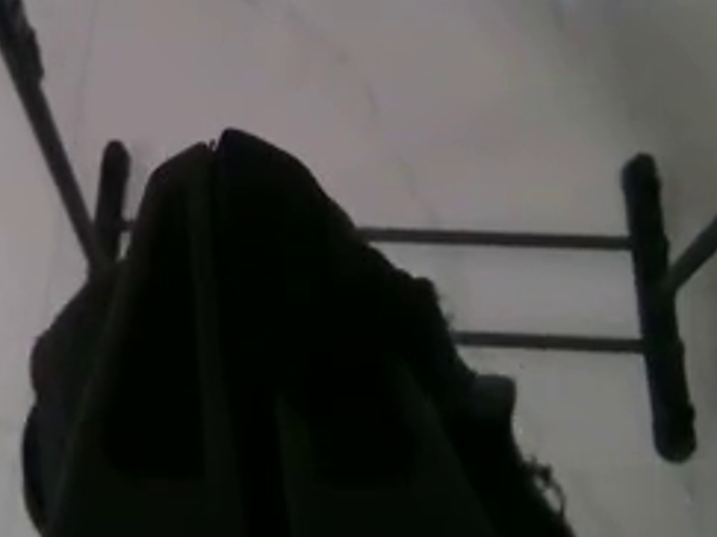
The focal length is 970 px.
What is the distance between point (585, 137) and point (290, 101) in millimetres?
412

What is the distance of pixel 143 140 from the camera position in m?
1.35

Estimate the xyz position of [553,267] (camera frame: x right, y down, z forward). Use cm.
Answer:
(24.4, -0.4, 134.3)

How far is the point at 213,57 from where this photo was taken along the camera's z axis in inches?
55.82

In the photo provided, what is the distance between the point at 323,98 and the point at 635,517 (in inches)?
26.46

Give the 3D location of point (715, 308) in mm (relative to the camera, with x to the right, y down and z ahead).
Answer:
(432, 46, 1330)

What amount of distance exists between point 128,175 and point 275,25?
0.34 meters

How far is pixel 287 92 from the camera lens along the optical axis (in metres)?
1.41

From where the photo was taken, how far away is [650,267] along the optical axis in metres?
1.33

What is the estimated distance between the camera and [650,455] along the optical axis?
1259 mm

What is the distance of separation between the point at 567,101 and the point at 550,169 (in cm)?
11.6

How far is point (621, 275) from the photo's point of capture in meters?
1.35

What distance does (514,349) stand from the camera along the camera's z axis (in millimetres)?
1294

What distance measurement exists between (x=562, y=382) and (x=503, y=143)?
34.4 cm

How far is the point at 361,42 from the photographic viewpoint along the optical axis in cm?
145.4

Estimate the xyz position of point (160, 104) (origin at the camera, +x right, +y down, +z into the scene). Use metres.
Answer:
(-0.290, -0.241, 1.377)

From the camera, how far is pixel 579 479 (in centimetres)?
123.8

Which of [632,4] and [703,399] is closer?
[703,399]

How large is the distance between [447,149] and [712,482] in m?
0.52
